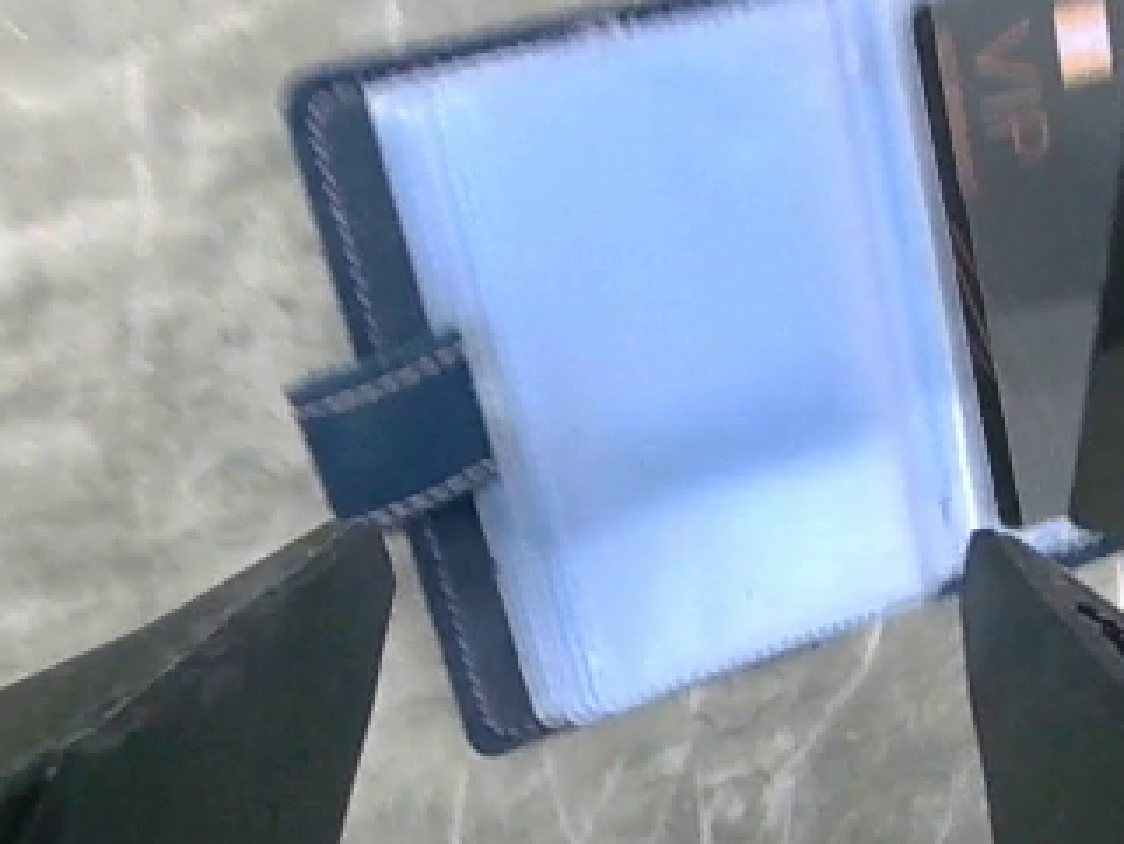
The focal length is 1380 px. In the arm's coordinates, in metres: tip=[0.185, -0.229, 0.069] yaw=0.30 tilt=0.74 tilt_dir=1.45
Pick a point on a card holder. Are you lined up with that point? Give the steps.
Card holder: at (653, 407)
Spot straight below the gripper: (612, 460)
Offset right in the image ~ 0.006 m
Offset up in the image ~ 0.006 m
Image right, in the arm's axes = (cos(yaw), sin(yaw)) = (cos(0.30), sin(0.30)) = (0.955, 0.296)
Image up, in the arm's axes = (-sin(yaw), cos(yaw)) = (-0.296, 0.955)
Move = offset right * image right + offset up * image up = 0.006 * (0.955, 0.296) + 0.006 * (-0.296, 0.955) = (0.004, 0.008) m
New position = tip + move = (0.185, -0.229) + (0.004, 0.008) = (0.189, -0.221) m
Distance to move = sqrt(0.004**2 + 0.008**2) = 0.009 m
Lined up (within 0.02 m)? 0.009 < 0.02, so yes
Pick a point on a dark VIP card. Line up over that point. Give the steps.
Dark VIP card: at (1027, 57)
Spot straight below the gripper: (612, 460)
Offset right in the image ~ 0.063 m
Offset up in the image ~ 0.057 m
Image right, in the arm's axes = (cos(yaw), sin(yaw)) = (cos(0.30), sin(0.30)) = (0.955, 0.296)
Image up, in the arm's axes = (-sin(yaw), cos(yaw)) = (-0.296, 0.955)
Move = offset right * image right + offset up * image up = 0.063 * (0.955, 0.296) + 0.057 * (-0.296, 0.955) = (0.043, 0.073) m
New position = tip + move = (0.185, -0.229) + (0.043, 0.073) = (0.228, -0.156) m
Distance to move = sqrt(0.043**2 + 0.073**2) = 0.085 m
Lined up before moving (within 0.02 m)? 0.085 >= 0.02, so no
